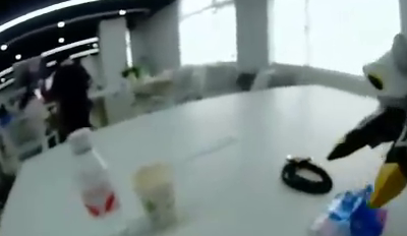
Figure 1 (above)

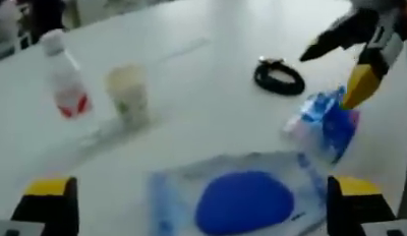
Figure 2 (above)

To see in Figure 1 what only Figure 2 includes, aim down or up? down
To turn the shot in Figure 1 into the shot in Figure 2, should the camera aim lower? yes
